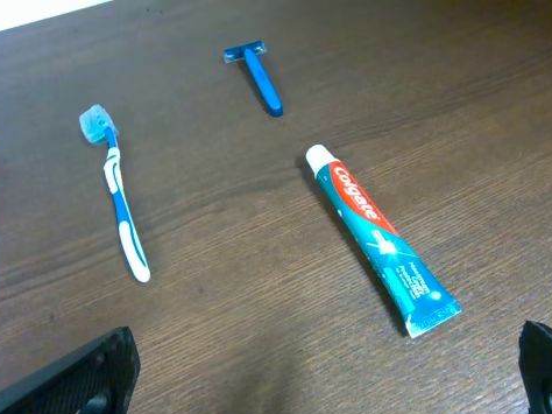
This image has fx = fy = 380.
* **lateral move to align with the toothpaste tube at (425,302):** Right 0.06 m.
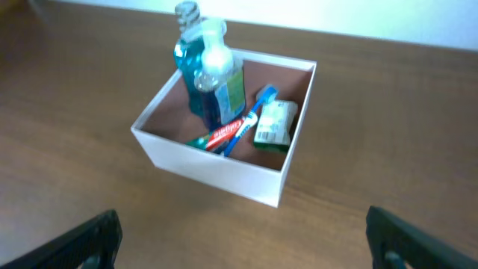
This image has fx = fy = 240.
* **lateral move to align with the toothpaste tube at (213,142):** Left 0.04 m.
